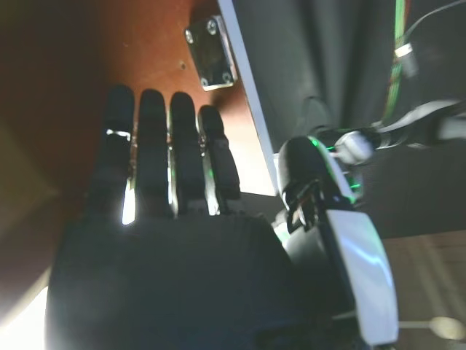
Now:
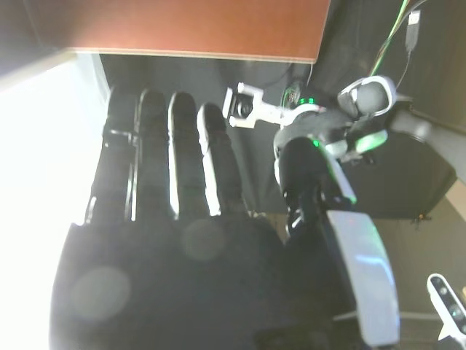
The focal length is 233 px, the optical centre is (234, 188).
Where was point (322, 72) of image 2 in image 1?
[357, 102]
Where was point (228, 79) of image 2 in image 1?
[271, 131]
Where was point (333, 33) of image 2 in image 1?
[357, 63]
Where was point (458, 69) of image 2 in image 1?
out of view
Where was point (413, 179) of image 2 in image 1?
out of view
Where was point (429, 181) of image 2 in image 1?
out of view
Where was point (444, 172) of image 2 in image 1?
out of view
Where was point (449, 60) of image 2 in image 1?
out of view
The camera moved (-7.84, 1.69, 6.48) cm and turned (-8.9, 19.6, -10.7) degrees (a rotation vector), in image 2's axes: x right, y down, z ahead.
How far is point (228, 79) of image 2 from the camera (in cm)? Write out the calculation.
Match in image 1: (271, 131)
Lens distortion: small
With the camera's turn undone = (271, 131) rotated by (8.9, -19.6, 10.7) degrees = (205, 92)
Disparity in x = 205 - 228 = -23 px
Pixels from centre = 205 - 234 = -29 px
Depth = (focal length * move right - pixels from centre * move ahead) / disparity = (233 * (-7.84) - (-29) * 6.48) / (-23) = (-1826.72 - (-187.92)) / (-23) = -1638.8 / (-23) = 71.3 cm
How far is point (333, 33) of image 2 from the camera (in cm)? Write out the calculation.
Match in image 1: (357, 63)
Lens distortion: too large to triangulate
Estimated depth ≈ 62.6 cm
